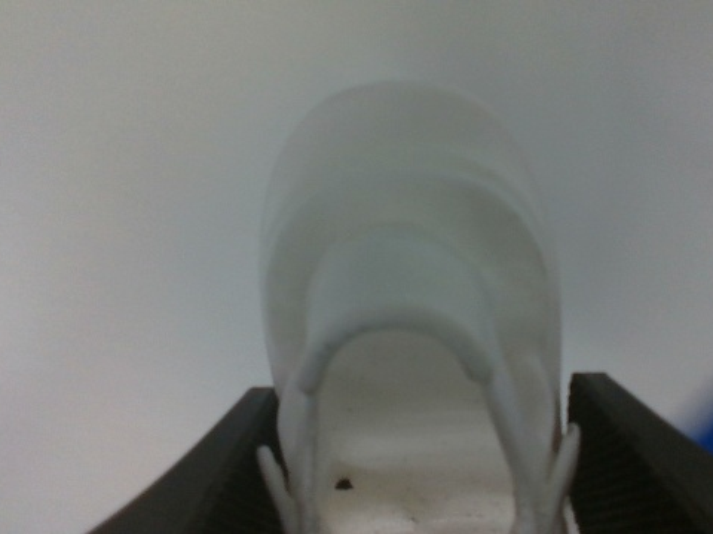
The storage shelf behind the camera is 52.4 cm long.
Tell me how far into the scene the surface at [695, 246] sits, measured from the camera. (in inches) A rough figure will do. Roughly 7 inches from the viewpoint.
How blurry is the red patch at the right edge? It's blue, not red, and very blurry.
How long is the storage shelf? 52.4 cm
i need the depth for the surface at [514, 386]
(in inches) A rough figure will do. Close to 7 inches.
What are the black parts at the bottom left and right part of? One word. Gripper
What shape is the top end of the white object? It is a smooth, rounded arch.
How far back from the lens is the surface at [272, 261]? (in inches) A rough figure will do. 8 inches from the camera.
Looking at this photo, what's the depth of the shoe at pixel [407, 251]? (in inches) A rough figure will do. Looks like 5 inches.
